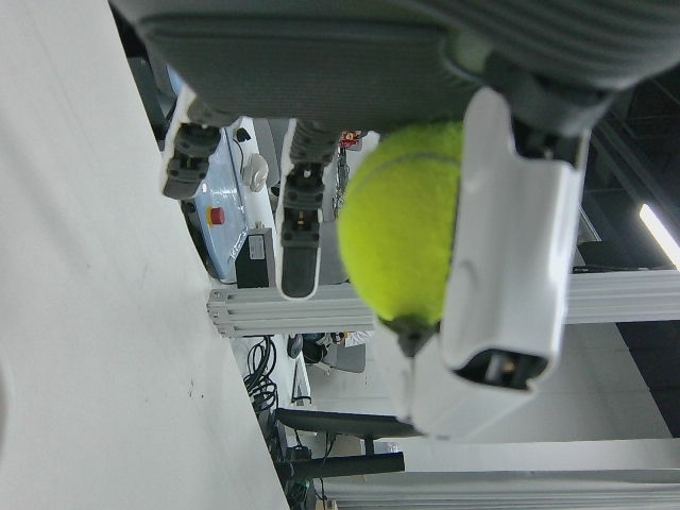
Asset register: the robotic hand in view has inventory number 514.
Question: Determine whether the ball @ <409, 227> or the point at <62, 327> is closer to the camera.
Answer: ball @ <409, 227>

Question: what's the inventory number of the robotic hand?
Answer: 514

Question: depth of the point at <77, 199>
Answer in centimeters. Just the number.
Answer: 37.9

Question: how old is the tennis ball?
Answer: Can't tell from the photo.

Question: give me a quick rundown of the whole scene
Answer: A robotic hand with white and black fingers is holding a yellow-green tennis ball above a plain white surface. Behind it are metal profile beams, some black cables and a red button on a yellow base. The view is tilted, with a bright light on the right side.

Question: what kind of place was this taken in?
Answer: Looks like a robotics lab or workshop.

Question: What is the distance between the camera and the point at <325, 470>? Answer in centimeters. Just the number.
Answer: 111.8

